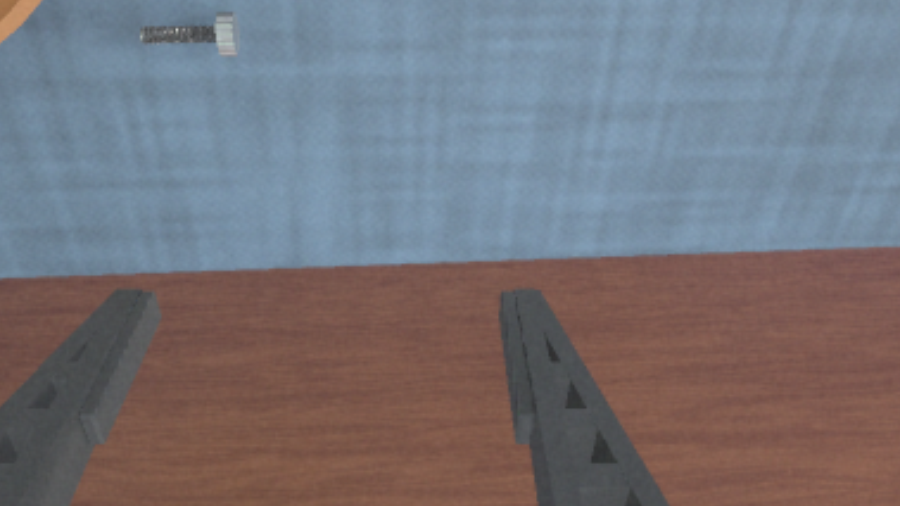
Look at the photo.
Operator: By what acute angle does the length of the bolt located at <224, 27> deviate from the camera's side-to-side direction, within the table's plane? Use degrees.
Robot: 2
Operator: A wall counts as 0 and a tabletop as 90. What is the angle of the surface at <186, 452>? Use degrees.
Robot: 0
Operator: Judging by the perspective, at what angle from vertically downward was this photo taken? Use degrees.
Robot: 39
